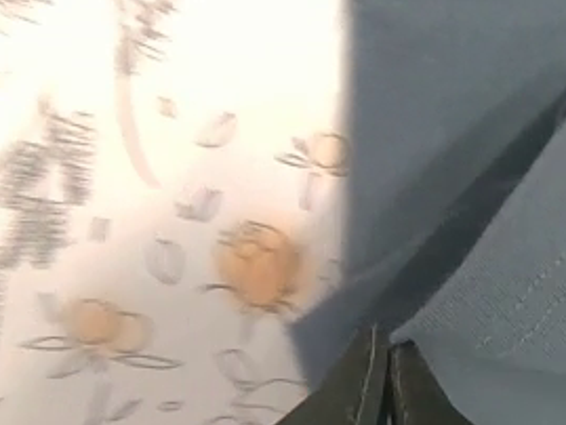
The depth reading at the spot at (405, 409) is 0.10 m.
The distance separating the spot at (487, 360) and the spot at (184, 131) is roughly 0.08 m.
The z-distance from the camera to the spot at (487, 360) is 0.18 m.
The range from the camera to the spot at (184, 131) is 0.18 m.
